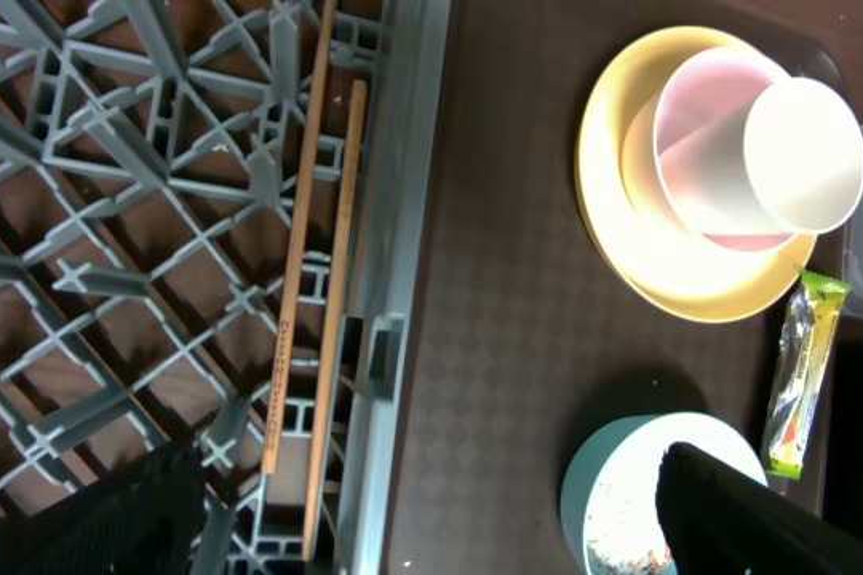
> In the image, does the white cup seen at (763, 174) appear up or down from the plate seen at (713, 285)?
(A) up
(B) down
A
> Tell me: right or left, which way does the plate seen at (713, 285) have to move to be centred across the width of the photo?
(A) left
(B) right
A
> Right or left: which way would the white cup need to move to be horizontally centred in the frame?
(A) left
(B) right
A
